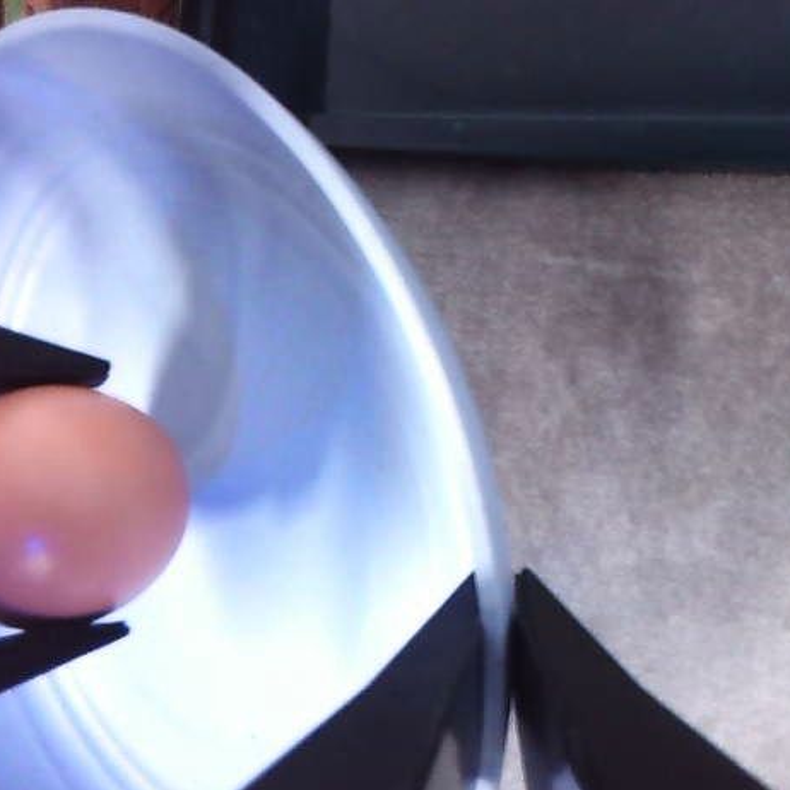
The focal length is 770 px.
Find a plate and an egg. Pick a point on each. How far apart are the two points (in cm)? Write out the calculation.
Plate: at (366, 342), depth ≈ 14.0 cm
Egg: at (57, 500), depth ≈ 13.8 cm
Difference across the image ≈ 6.1 cm
Depth difference = 14.0 − 13.8 = 0.2 cm
Total distance = √(difference across the image² + depth difference²) = √(6.1² + 0.2²) = 6.1 cm
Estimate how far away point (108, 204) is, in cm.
16.7
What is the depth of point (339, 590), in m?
0.154
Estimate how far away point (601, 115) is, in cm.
19.1
